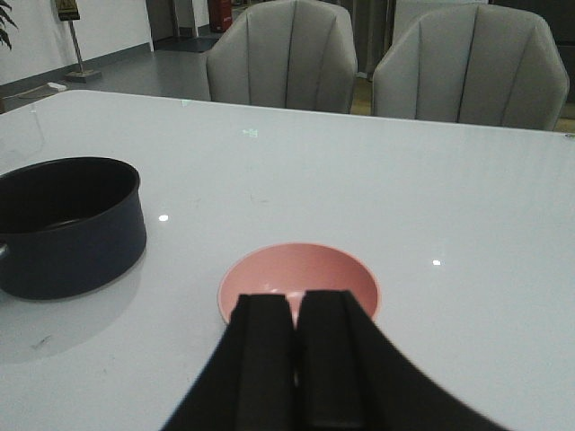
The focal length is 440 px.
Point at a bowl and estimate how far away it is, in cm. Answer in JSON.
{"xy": [292, 268], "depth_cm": 42.3}
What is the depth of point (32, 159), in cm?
75.3
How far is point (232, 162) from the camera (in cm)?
72.8
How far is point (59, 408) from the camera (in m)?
0.341
